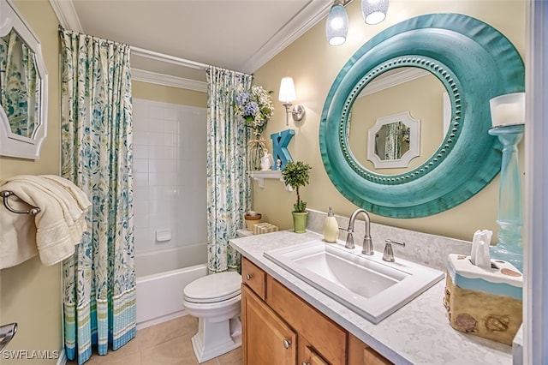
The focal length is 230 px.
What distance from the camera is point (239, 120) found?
235 cm

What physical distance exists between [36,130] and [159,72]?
5.72 feet

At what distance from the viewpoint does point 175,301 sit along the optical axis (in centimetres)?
212

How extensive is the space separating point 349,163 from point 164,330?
6.79ft

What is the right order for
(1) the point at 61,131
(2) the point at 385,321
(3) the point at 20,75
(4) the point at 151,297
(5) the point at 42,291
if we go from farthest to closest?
(4) the point at 151,297 > (1) the point at 61,131 > (5) the point at 42,291 > (3) the point at 20,75 > (2) the point at 385,321

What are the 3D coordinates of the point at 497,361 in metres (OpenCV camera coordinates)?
(0.52, 0.41, 0.53)

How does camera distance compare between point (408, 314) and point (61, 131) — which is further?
point (61, 131)

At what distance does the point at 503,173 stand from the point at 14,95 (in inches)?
78.1

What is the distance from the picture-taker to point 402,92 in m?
1.15

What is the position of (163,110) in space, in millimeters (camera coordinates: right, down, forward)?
(-1352, -879, 2811)

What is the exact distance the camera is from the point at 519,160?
31.5 inches

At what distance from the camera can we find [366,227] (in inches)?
45.8

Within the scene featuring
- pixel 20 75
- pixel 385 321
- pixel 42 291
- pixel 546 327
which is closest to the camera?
pixel 546 327

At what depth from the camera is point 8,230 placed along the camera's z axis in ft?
2.65

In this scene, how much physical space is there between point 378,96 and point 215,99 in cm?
151

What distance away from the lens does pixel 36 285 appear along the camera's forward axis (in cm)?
120

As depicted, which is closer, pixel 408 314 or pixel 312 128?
pixel 408 314

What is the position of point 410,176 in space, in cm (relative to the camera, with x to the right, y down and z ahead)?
(66, -3, 110)

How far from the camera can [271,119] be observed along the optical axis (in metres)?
2.18

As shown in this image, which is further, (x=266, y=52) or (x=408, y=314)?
(x=266, y=52)

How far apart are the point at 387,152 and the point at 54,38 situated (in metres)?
2.25

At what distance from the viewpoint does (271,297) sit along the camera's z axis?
1.10m

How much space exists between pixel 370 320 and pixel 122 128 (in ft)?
6.81
